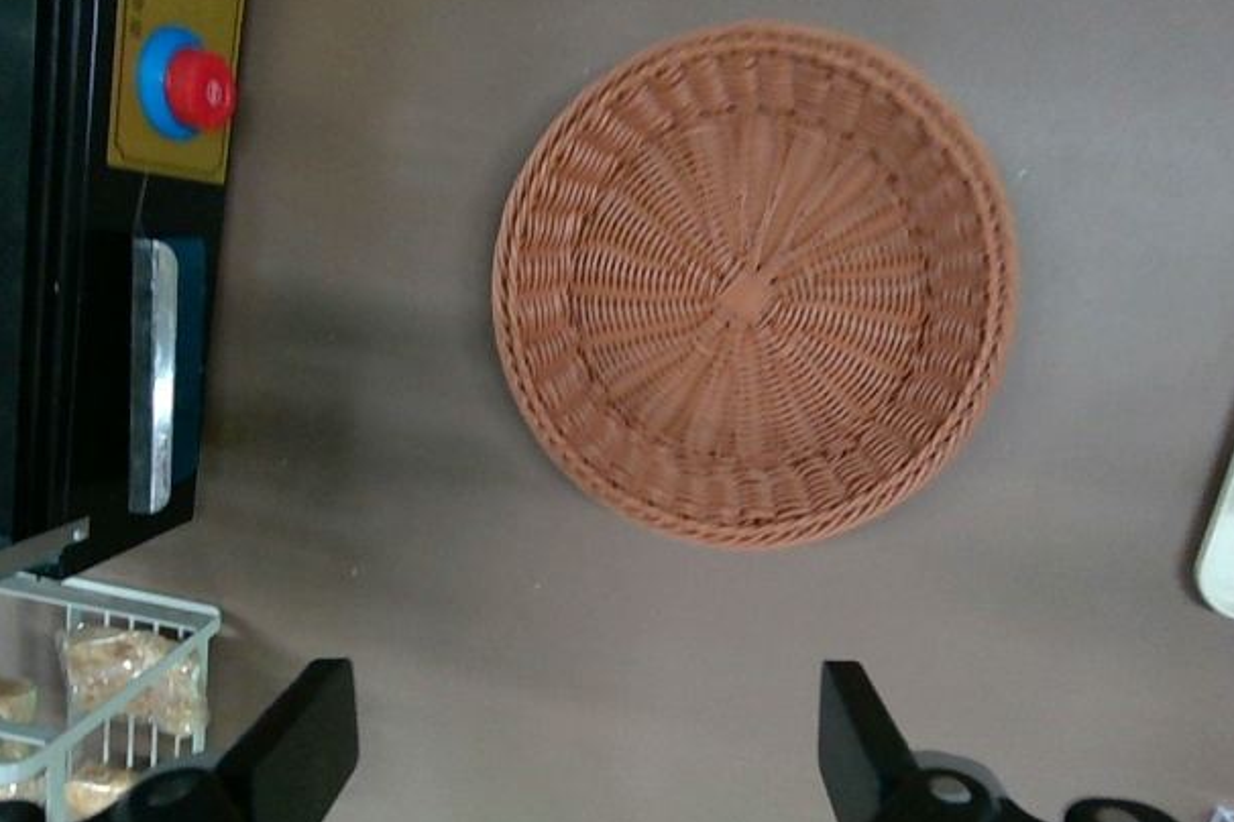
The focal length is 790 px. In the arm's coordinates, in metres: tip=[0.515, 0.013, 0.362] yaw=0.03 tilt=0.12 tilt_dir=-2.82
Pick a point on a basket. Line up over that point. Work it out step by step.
Basket: at (754, 285)
Going straight down, the gripper lands at: (692, 392)
Offset right in the picture ~ 0.039 m
Offset up in the picture ~ 0.067 m
Picture right, in the arm's axes = (cos(yaw), sin(yaw)) = (cos(0.03), sin(0.03)) = (1.000, 0.030)
Picture up, in the arm's axes = (-sin(yaw), cos(yaw)) = (-0.030, 1.000)
Move = offset right * picture right + offset up * picture up = 0.039 * (1.000, 0.030) + 0.067 * (-0.030, 1.000) = (0.037, 0.068) m
Goal = tip + move = (0.515, 0.013) + (0.037, 0.068) = (0.552, 0.081) m
Length of the move = sqrt(0.037**2 + 0.068**2) = 0.077 m
Lined up to begin with (within 0.02 m)? 0.077 >= 0.02, so no
